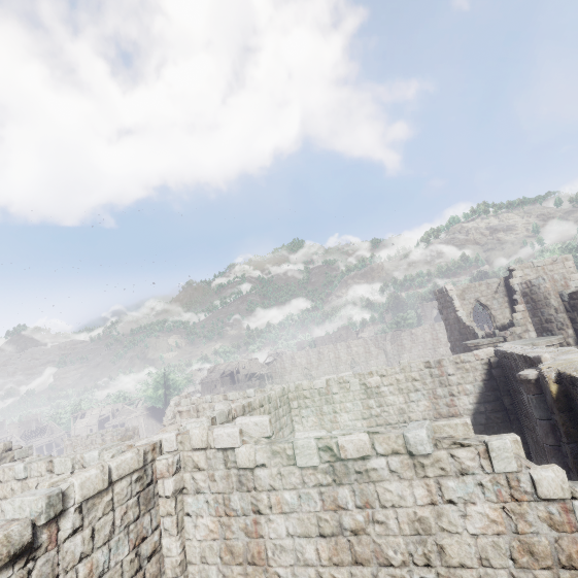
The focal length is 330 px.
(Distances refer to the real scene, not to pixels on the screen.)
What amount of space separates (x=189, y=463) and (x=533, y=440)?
12.0 metres

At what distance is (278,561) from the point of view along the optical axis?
6007 millimetres

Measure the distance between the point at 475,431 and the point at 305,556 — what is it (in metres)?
10.7

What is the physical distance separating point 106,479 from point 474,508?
6104mm

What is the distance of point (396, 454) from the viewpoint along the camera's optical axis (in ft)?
18.8

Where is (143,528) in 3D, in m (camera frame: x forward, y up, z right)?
(6.13, -4.58, -2.78)

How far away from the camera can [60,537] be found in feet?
15.6

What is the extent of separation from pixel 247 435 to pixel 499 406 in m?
11.5

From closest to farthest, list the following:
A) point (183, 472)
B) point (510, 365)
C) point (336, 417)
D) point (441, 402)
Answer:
point (183, 472) → point (510, 365) → point (441, 402) → point (336, 417)

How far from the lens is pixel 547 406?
358 inches

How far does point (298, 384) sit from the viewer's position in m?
16.1

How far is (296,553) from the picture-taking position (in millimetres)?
5940

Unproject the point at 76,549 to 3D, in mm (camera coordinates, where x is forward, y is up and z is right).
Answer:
(4914, -4043, -3281)

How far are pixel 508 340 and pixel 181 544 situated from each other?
20419 millimetres

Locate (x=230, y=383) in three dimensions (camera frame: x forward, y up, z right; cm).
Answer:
(7265, -2145, -1323)

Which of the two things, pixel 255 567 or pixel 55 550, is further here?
pixel 255 567

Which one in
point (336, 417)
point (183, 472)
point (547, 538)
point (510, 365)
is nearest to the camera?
point (547, 538)

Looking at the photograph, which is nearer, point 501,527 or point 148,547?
point 501,527

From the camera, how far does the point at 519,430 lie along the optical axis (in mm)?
12971

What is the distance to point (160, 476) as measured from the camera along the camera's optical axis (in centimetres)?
669

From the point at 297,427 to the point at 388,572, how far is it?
1031 centimetres

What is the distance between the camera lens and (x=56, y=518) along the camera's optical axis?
4.77 meters

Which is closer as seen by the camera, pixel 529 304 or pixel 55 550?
pixel 55 550
